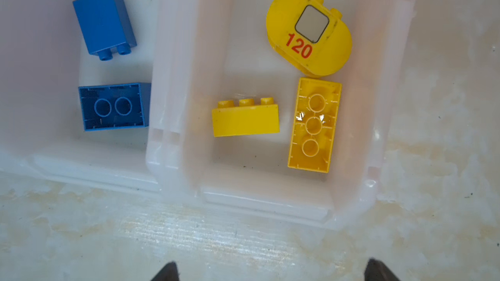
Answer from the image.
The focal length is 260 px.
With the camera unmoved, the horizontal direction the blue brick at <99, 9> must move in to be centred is right.
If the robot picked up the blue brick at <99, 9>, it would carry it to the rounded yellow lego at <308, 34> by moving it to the right in the frame.
